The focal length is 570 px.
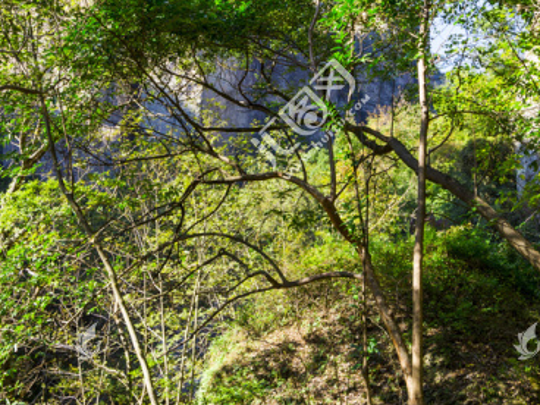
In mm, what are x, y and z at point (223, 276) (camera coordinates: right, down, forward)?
(-719, 1141, 9798)

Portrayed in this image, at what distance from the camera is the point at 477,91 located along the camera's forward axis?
6.37m

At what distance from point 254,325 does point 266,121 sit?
13.0 feet

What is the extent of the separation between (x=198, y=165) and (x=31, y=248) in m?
3.67

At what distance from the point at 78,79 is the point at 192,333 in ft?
12.0

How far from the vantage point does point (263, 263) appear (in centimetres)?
1023

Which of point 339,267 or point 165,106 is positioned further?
point 339,267

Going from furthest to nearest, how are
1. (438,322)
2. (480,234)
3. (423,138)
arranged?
(480,234) > (438,322) > (423,138)

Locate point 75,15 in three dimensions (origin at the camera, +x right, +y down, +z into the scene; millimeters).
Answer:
(-2070, -2036, 6076)

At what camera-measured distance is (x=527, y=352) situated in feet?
25.5

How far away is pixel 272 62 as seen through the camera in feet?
24.6

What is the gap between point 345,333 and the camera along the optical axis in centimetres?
886

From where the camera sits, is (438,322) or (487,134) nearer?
(487,134)

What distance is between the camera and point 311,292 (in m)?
9.48

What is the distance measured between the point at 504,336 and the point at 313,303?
2.87 m

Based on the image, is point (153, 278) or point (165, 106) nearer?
point (165, 106)

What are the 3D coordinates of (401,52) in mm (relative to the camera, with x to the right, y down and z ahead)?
(1472, -1689, 6105)

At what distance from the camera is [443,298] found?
9.00 metres

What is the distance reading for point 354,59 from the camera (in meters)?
5.90

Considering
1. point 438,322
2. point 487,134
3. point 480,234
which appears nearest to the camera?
point 487,134

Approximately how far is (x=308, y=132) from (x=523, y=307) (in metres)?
5.03

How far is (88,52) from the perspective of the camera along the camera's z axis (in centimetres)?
598

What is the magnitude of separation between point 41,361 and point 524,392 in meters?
6.32
